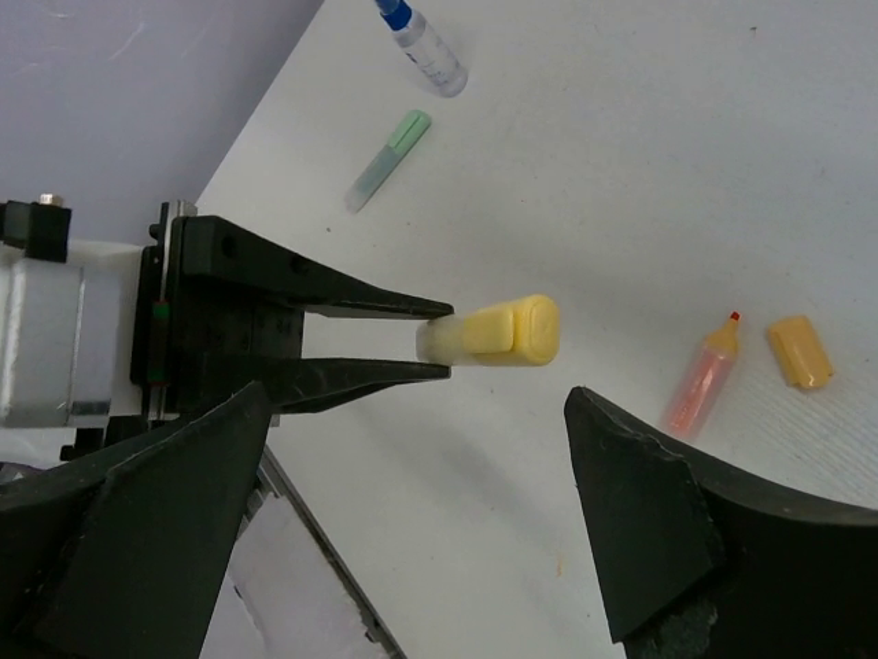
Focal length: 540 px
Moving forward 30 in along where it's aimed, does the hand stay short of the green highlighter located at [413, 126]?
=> no
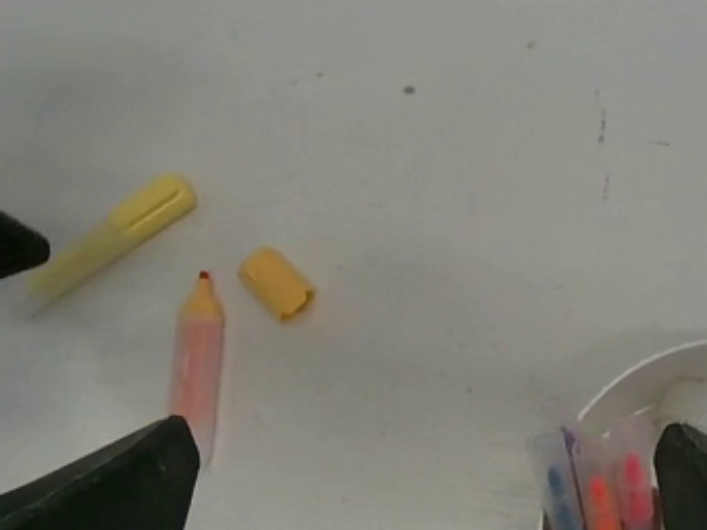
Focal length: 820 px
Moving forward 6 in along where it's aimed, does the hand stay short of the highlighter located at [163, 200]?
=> yes
